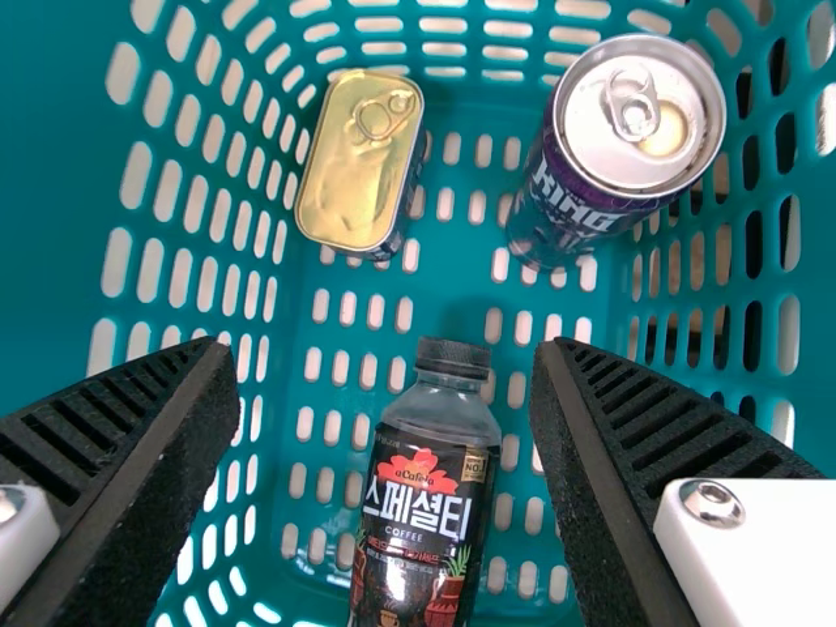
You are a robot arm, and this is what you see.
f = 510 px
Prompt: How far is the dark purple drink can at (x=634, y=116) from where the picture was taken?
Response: 167 mm

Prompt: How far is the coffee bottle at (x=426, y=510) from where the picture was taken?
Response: 241 mm

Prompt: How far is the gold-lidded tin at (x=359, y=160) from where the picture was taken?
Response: 280 mm

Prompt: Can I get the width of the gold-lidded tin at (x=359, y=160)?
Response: 56 mm

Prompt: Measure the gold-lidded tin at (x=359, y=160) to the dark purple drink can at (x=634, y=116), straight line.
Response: 154 mm

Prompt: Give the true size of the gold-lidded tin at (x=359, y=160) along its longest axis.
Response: 105 mm

